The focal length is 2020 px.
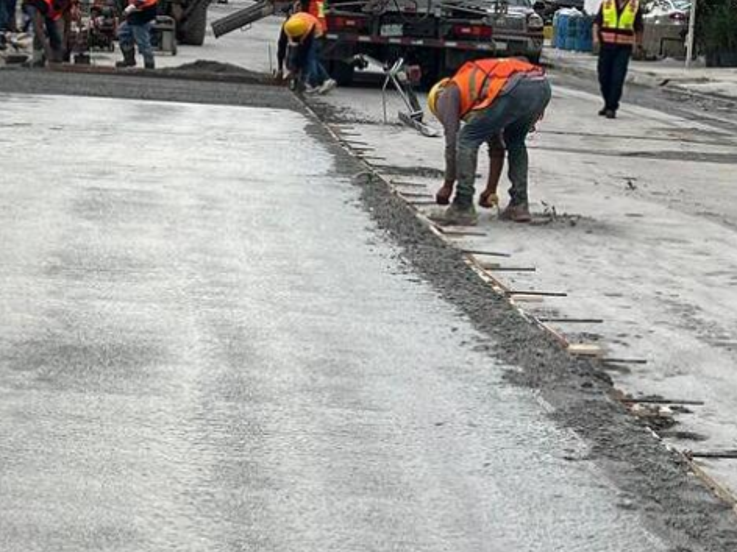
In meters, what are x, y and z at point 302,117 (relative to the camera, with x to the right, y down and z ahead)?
(-0.70, -1.68, 21.36)

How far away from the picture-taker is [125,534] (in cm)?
535

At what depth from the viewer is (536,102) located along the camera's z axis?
1265 cm

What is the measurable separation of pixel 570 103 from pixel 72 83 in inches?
315

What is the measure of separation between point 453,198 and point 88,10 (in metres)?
25.7

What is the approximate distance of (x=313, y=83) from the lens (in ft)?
87.6

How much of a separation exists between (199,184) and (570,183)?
362cm

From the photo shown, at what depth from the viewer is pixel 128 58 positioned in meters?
28.6

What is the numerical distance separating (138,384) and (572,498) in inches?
72.6

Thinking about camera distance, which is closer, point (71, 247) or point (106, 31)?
point (71, 247)

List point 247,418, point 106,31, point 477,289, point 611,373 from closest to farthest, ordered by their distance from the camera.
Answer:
1. point 247,418
2. point 611,373
3. point 477,289
4. point 106,31

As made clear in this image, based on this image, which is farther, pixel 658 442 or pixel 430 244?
pixel 430 244

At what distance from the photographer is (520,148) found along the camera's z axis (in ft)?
42.7

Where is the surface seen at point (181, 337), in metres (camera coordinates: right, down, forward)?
(-0.76, 0.25, 8.18)

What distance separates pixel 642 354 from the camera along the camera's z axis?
856 cm

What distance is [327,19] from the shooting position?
26926mm

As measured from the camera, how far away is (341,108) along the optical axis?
23.5 m

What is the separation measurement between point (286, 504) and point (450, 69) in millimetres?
22342

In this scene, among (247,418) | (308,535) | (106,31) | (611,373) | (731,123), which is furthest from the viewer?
(106,31)

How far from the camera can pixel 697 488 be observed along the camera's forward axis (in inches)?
249

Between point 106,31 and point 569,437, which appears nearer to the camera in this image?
point 569,437

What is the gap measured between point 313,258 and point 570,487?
465cm

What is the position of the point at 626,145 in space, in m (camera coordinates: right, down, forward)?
(2.68, -1.36, 21.14)
